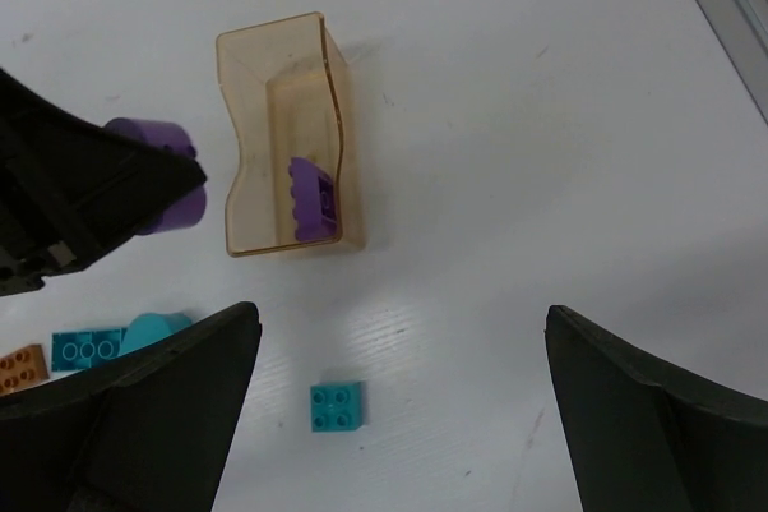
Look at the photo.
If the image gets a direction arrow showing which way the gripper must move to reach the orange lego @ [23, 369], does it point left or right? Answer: left
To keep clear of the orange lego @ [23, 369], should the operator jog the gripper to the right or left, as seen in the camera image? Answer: right
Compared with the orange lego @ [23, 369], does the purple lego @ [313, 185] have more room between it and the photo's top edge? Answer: no
